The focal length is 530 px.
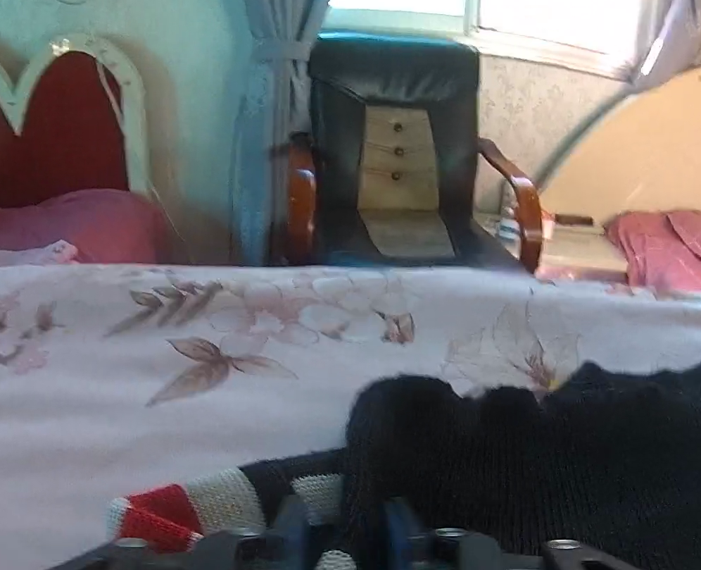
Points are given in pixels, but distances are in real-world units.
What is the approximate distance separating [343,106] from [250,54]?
276 mm

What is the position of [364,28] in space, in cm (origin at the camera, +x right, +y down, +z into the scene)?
(3.9, -73.3, 137.2)

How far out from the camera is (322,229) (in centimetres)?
128.4

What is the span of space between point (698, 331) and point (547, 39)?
1.413 metres

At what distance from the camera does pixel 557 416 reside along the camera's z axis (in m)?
0.167

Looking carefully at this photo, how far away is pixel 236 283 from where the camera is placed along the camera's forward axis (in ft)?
0.901

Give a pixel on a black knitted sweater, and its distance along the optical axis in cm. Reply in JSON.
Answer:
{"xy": [628, 460], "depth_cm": 14.5}

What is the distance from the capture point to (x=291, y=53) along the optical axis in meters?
1.220

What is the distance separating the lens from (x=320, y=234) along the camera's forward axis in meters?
1.246

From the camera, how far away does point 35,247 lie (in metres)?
1.013

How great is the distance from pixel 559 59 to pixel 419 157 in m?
0.570

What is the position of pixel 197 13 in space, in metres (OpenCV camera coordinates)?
(-0.401, -0.751, 1.253)

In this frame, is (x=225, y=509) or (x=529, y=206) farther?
(x=529, y=206)

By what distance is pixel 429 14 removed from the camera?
135.9cm

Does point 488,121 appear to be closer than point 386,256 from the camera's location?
No

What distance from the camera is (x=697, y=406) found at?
0.166 m

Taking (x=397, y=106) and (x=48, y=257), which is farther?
(x=397, y=106)

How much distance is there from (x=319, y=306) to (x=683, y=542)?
0.194 meters
